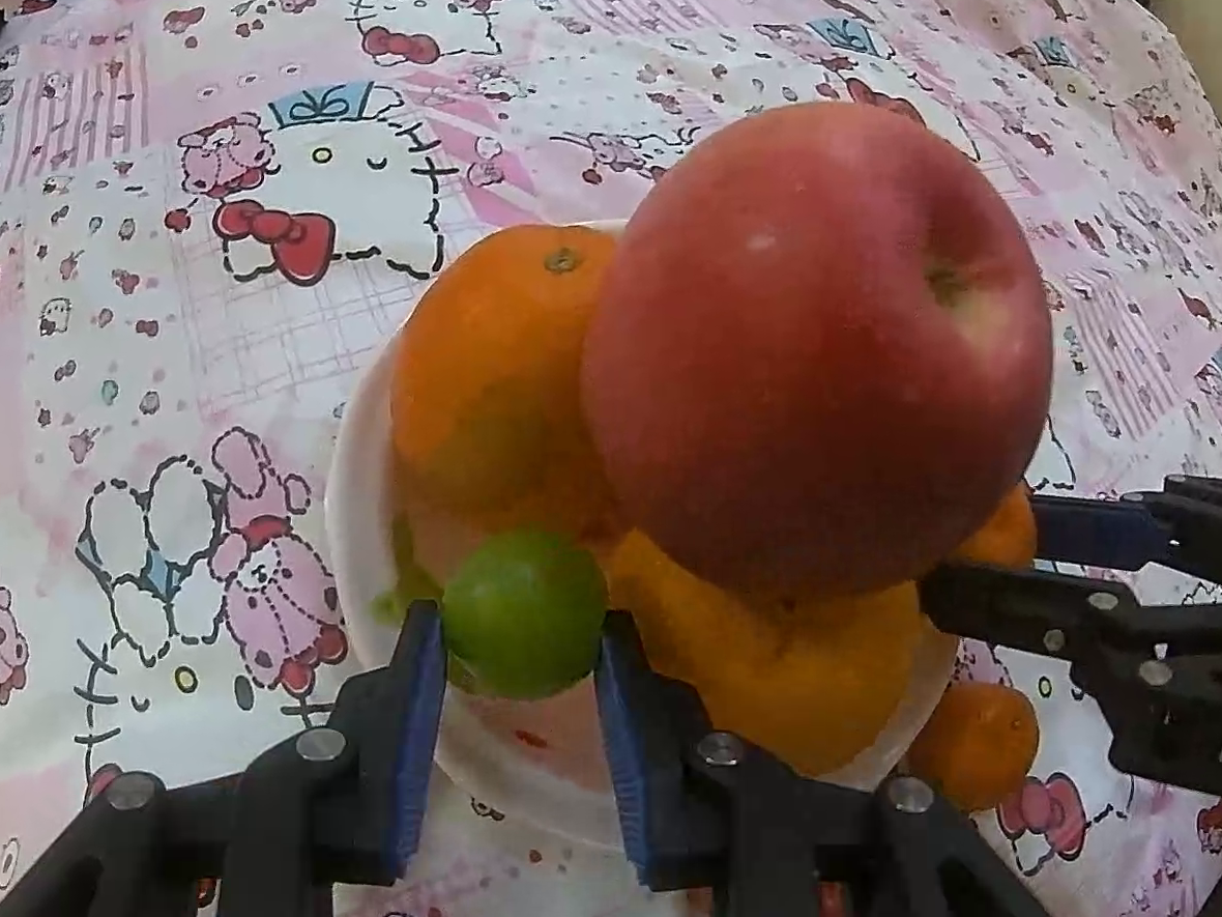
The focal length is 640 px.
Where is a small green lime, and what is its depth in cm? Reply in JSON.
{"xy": [526, 611], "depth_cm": 10.7}
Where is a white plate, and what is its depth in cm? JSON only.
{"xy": [358, 516], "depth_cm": 16.5}
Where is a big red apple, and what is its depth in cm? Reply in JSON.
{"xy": [814, 350], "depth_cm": 6.7}
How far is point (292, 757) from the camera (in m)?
0.071
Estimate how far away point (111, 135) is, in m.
0.240
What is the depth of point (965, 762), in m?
0.141
